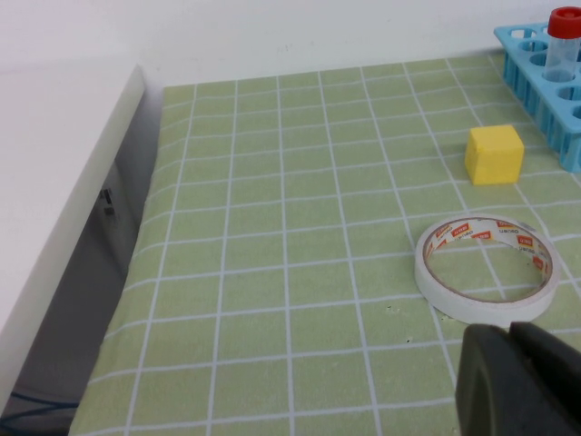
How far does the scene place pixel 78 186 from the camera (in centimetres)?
49.2

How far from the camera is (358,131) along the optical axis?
0.592 m

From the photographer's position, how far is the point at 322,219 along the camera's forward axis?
480 mm

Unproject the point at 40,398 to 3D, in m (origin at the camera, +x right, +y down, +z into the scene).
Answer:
(-0.470, 0.325, 1.040)

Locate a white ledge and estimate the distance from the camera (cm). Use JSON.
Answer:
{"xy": [64, 173], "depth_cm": 50.2}

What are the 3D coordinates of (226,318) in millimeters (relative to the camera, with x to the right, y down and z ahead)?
(-48, 69, 402)

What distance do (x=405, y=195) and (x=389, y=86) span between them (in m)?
0.219

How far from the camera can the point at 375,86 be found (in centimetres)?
66.6

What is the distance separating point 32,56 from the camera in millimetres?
703

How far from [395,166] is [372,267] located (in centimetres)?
14.1

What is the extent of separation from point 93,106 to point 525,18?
514 mm

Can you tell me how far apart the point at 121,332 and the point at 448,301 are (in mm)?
235

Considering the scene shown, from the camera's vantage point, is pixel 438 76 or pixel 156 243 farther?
pixel 438 76

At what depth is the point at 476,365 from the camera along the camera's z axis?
0.102 meters

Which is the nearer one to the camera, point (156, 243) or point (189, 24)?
point (156, 243)

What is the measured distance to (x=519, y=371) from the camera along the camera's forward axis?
9.2 cm

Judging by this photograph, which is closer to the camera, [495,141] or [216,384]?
[216,384]

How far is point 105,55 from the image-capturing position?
27.64 inches

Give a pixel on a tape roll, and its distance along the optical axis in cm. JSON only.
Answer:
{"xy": [483, 265], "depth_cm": 41.7}
